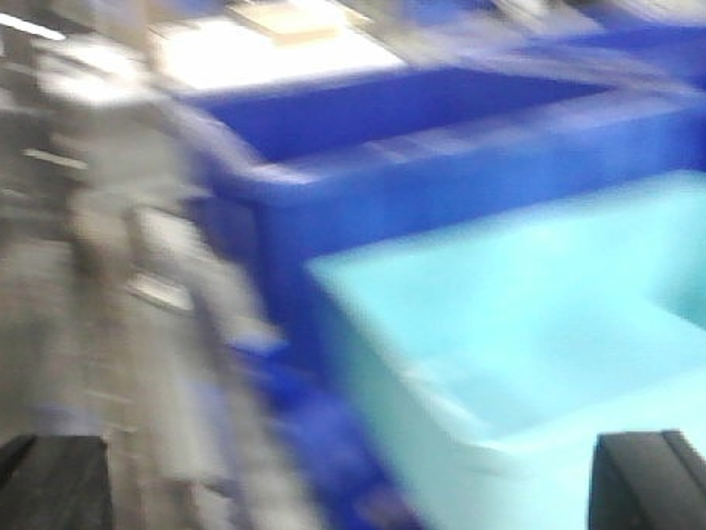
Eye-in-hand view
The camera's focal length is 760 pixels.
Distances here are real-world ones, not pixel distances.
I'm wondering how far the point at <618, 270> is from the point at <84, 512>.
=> 52.8 centimeters
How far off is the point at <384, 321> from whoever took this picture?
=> 52.7 centimeters
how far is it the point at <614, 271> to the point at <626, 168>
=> 7.8 centimeters
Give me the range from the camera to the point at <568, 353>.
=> 55.2 centimeters
